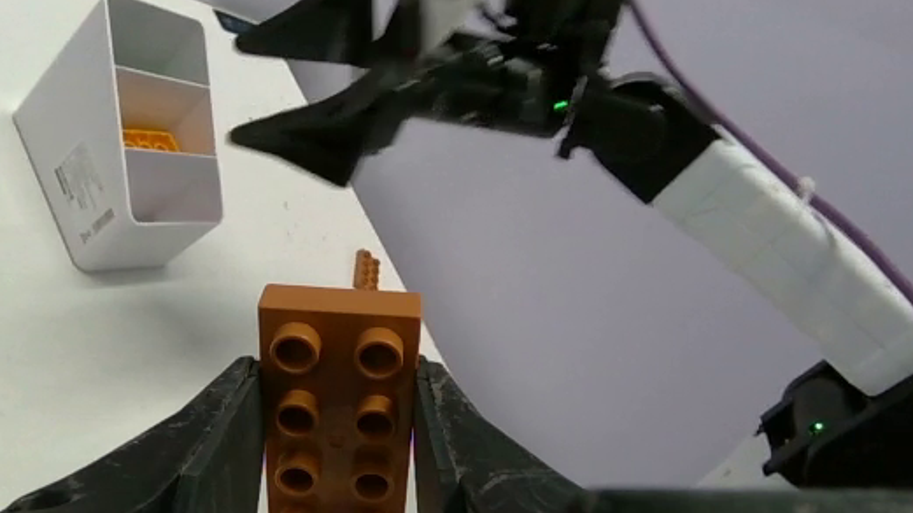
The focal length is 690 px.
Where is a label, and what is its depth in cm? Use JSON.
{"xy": [81, 182], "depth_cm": 48.6}
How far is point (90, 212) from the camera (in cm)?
48.5
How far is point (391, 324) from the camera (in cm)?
13.2
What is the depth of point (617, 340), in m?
0.820
